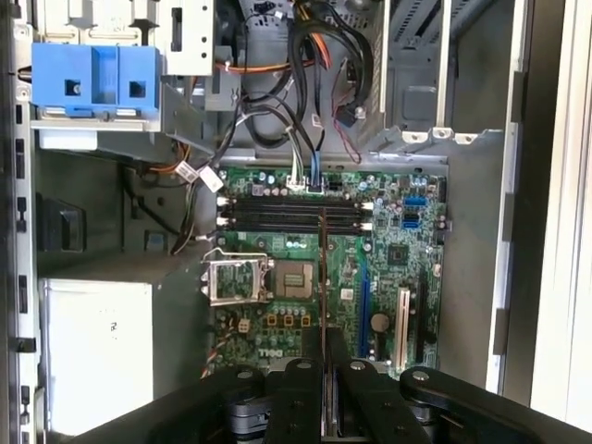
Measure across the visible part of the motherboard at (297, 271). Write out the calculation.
Real size ≈ 24.2 cm
Endpoints: (210, 269), (440, 276)
Apparent size = √((440 - 210)² + (276 - 269)²) = 230 px
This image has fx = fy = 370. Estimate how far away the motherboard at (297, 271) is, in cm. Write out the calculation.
Distance = focal length · real size / apparent size = 370 · 24.2 / 230 = 38.9 cm
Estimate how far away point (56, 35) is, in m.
0.242
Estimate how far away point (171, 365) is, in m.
0.298
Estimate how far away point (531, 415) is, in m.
0.086
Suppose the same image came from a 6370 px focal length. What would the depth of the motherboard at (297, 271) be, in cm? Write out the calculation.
Distance = focal length · real size / apparent size = 6370 · 24.2 / 230 = 670.2 cm
